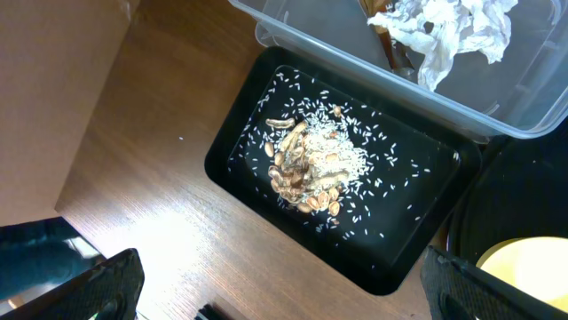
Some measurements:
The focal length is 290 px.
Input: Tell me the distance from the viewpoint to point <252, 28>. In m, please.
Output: 0.405
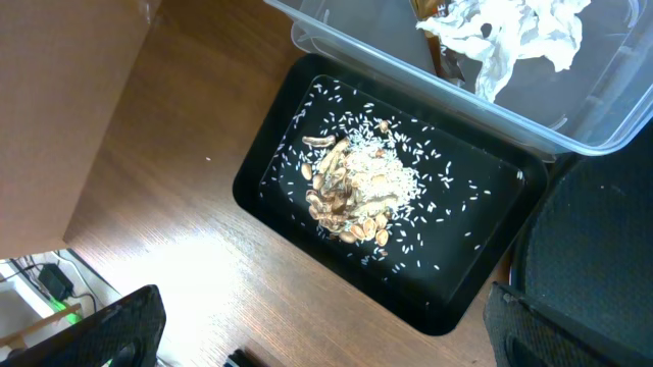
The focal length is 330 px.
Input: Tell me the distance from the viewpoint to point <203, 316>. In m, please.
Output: 0.439
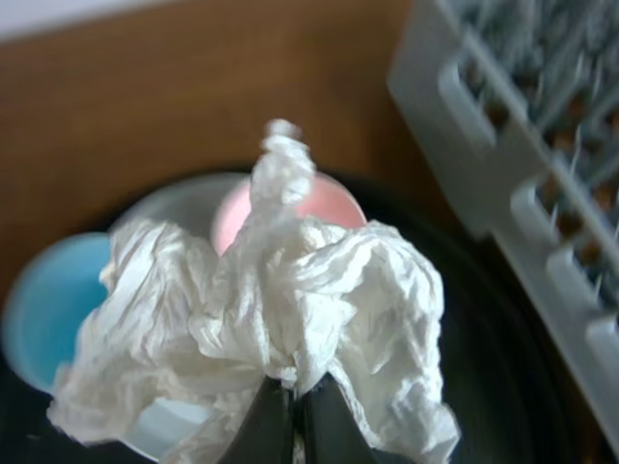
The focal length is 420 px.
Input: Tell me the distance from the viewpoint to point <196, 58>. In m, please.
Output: 0.381
